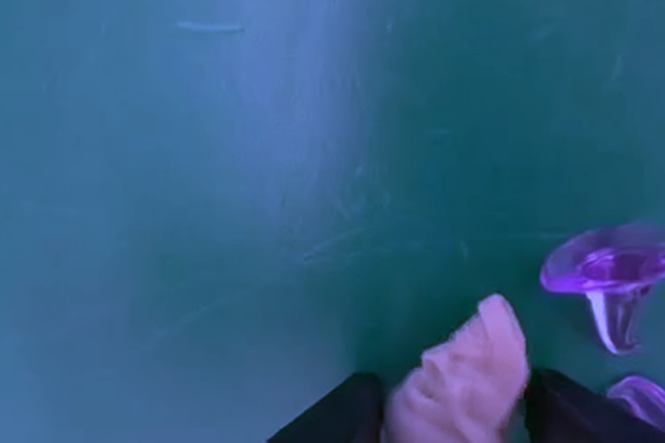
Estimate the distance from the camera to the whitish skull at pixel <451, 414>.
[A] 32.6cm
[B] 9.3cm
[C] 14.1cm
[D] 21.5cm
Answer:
B
